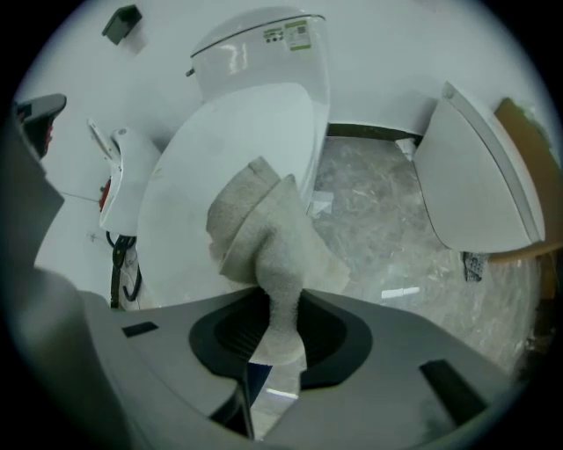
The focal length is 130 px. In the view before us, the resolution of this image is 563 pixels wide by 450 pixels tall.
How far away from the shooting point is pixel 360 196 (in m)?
0.586

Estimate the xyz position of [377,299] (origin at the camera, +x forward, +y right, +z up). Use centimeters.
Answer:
(42.9, 40.1, -32.8)

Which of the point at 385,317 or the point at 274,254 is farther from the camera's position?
the point at 274,254

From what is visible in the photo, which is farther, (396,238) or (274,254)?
(396,238)

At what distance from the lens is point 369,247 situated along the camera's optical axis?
1.651 ft

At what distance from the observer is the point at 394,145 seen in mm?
652

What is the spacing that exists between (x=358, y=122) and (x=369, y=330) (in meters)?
0.968

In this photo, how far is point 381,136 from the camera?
66.3 centimetres

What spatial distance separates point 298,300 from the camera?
89 mm

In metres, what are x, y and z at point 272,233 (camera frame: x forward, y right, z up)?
(0.096, -0.007, -0.009)

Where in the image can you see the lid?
(230, 148)

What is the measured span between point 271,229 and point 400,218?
71.4 cm

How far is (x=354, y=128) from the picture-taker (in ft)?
2.204

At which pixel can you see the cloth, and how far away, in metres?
(263, 229), 0.095 metres

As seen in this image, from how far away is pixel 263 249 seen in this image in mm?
96

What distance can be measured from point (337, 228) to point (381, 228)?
210 millimetres

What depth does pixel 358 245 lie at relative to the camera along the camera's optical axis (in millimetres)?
516

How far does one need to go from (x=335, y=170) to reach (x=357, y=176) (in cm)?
12.1

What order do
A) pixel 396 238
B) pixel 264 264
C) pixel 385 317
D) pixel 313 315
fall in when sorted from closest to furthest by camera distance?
pixel 385 317, pixel 313 315, pixel 264 264, pixel 396 238
